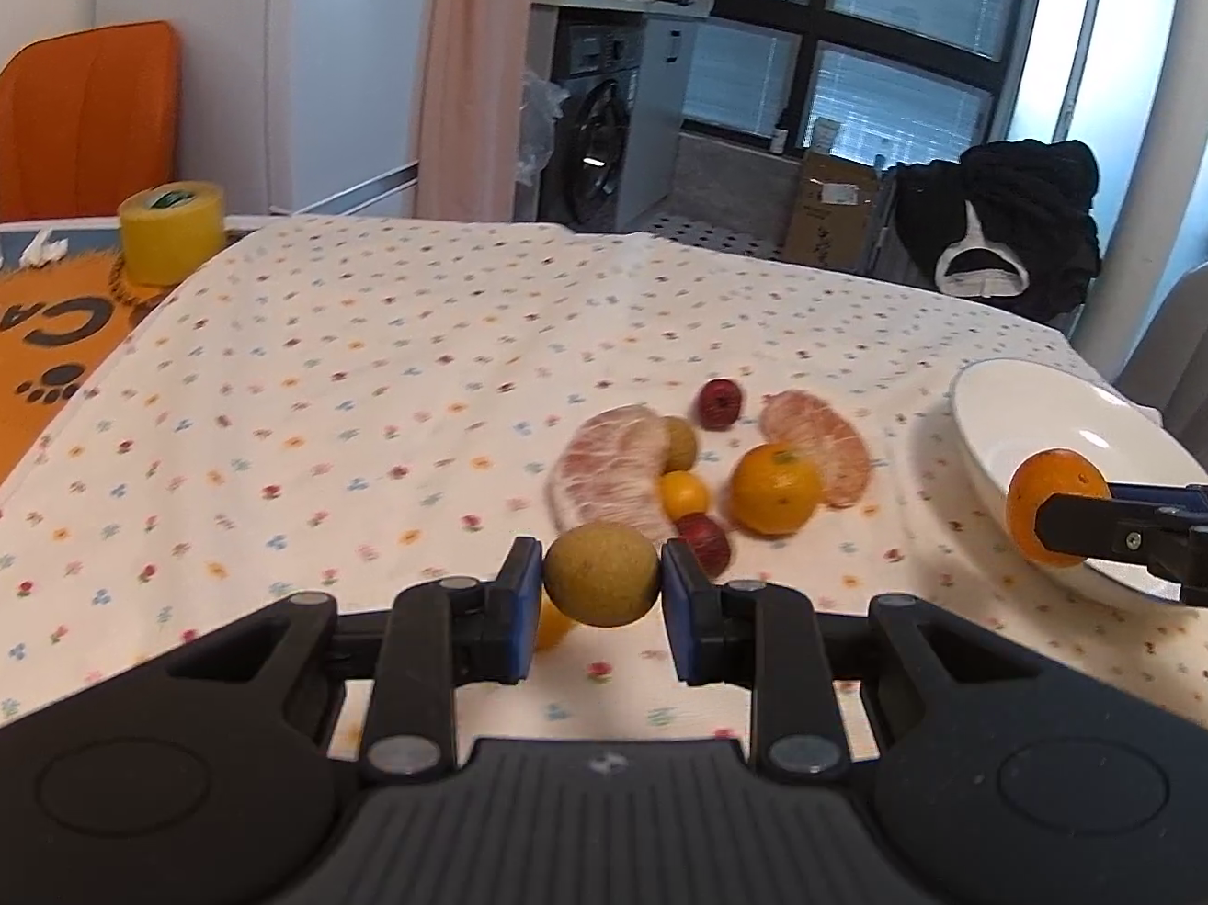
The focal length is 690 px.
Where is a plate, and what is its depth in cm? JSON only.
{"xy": [1013, 406], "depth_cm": 35.7}
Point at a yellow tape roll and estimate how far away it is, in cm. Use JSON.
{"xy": [170, 224], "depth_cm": 37.1}
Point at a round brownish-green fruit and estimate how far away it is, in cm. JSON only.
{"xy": [599, 572], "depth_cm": 14.4}
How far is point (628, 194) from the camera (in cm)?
231.3
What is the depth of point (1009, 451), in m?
0.34
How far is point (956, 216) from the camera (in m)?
1.10
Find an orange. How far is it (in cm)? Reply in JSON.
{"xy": [773, 485], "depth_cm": 26.5}
